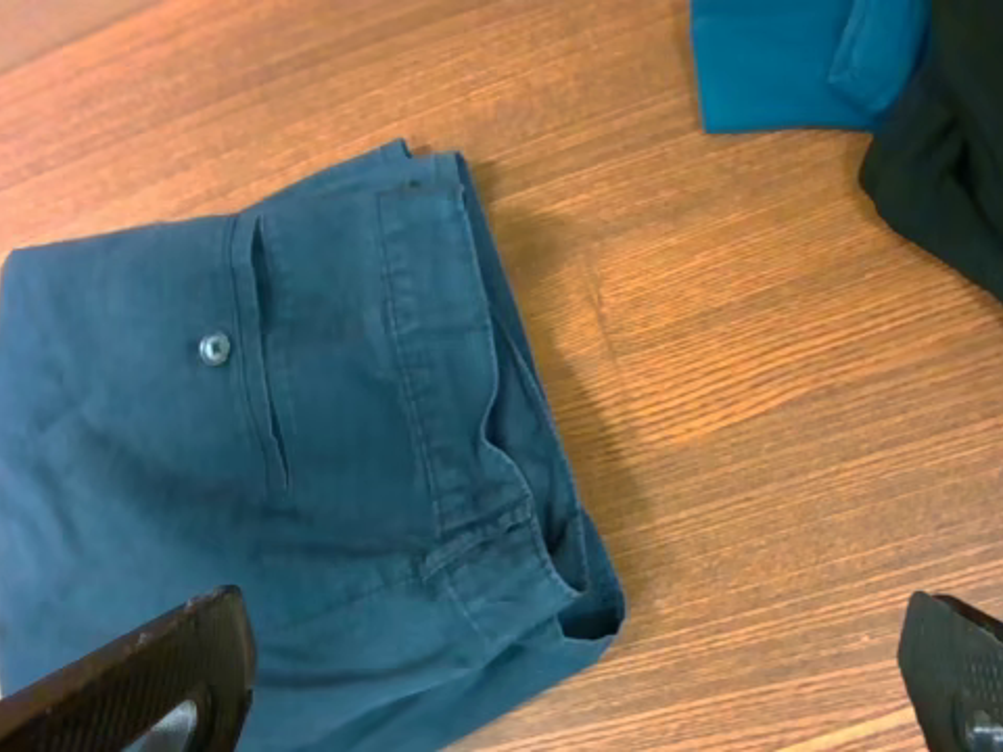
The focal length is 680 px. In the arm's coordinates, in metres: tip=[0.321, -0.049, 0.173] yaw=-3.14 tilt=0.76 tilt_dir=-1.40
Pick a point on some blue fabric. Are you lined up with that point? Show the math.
Blue fabric: at (803, 61)
Going straight down, the gripper lands at: (664, 608)
Offset right in the picture: about 0.071 m
Offset up in the picture: about 0.244 m
Picture right, in the arm's axes = (cos(yaw), sin(yaw)) = (cos(-3.14), sin(-3.14)) = (-1.000, -0.002)
Picture up, in the arm's axes = (-sin(yaw), cos(yaw)) = (0.002, -1.000)
Move = offset right * picture right + offset up * picture up = 0.071 * (-1.000, -0.002) + 0.244 * (0.002, -1.000) = (-0.071, -0.244) m
New position = tip + move = (0.321, -0.049) + (-0.071, -0.244) = (0.250, -0.293) m
Distance to move = sqrt((-0.071)^2 + (-0.244)^2) = 0.254 m
Lined up (within 0.02 m)? 0.254 >= 0.02, so no
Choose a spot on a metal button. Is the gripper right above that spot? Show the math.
Metal button: at (214, 345)
Going straight down, the gripper lands at: (664, 608)
Offset right in the picture: about -0.182 m
Offset up in the picture: about 0.101 m
Picture right, in the arm's axes = (cos(yaw), sin(yaw)) = (cos(-3.14), sin(-3.14)) = (-1.000, -0.002)
Picture up, in the arm's axes = (-sin(yaw), cos(yaw)) = (0.002, -1.000)
Move = offset right * picture right + offset up * picture up = -0.182 * (-1.000, -0.002) + 0.101 * (0.002, -1.000) = (0.182, -0.101) m
New position = tip + move = (0.321, -0.049) + (0.182, -0.101) = (0.503, -0.150) m
Distance to move = sqrt(0.182^2 + (-0.101)^2) = 0.208 m
Lined up (within 0.02 m)? 0.208 >= 0.02, so no
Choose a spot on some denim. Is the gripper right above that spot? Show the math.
Denim: at (331, 473)
Going straight down, the gripper lands at: (664, 608)
Offset right in the picture: about -0.127 m
Offset up in the picture: about 0.049 m
Picture right, in the arm's axes = (cos(yaw), sin(yaw)) = (cos(-3.14), sin(-3.14)) = (-1.000, -0.002)
Picture up, in the arm's axes = (-sin(yaw), cos(yaw)) = (0.002, -1.000)
Move = offset right * picture right + offset up * picture up = -0.127 * (-1.000, -0.002) + 0.049 * (0.002, -1.000) = (0.127, -0.049) m
New position = tip + move = (0.321, -0.049) + (0.127, -0.049) = (0.448, -0.098) m
Distance to move = sqrt(0.127^2 + (-0.049)^2) = 0.136 m
Lined up (within 0.02 m)? 0.136 >= 0.02, so no
